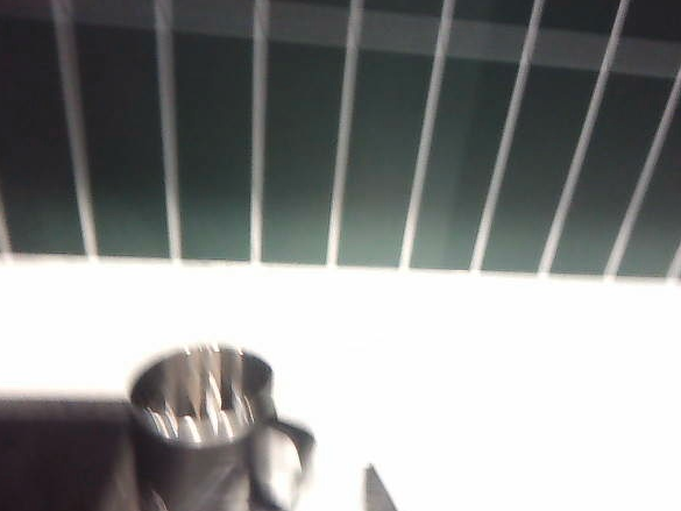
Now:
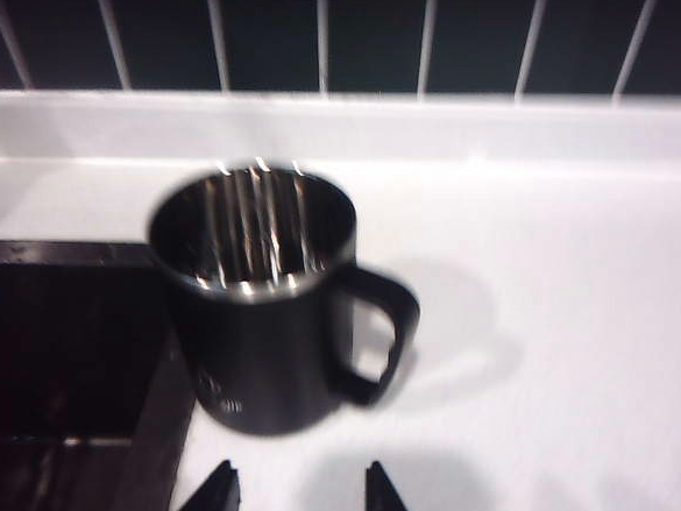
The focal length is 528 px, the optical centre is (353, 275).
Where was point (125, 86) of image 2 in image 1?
[90, 253]
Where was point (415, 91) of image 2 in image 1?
[324, 262]
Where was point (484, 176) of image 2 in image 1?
[382, 327]
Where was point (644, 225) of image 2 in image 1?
[499, 368]
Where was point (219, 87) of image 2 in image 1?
[169, 257]
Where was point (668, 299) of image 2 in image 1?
[513, 429]
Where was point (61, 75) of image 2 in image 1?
[34, 244]
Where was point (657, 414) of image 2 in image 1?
out of view
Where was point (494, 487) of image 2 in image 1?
out of view
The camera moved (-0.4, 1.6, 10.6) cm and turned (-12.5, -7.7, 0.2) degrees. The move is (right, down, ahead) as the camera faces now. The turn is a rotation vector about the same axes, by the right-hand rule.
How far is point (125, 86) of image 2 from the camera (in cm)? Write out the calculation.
In image 1: (90, 253)
Lens distortion: small
Without the rotation = (90, 253) rotated by (12.5, 7.7, -0.2) degrees = (167, 140)
Disparity in y = 140 - 86 = 54 px
Pixels from centre = 140 - 275 = -135 px
Depth = (focal length × move down - pixels from centre × move ahead) / disparity = (528 × 1.6 - (-135) × 10.6) / 54 = (844.8 - (-1431)) / 54 = 2275.8 / 54 = 42.1 cm
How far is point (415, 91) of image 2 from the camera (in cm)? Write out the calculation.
In image 1: (324, 262)
Lens distortion: small
Without the rotation = (324, 262) rotated by (12.5, 7.7, -0.2) degrees = (395, 144)
Disparity in y = 144 - 91 = 53 px
Pixels from centre = 144 - 275 = -131 px
Depth = (focal length × move down - pixels from centre × move ahead) / disparity = (528 × 1.6 - (-131) × 10.6) / 53 = (844.8 - (-1388.6)) / 53 = 2233.4 / 53 = 42.1 cm
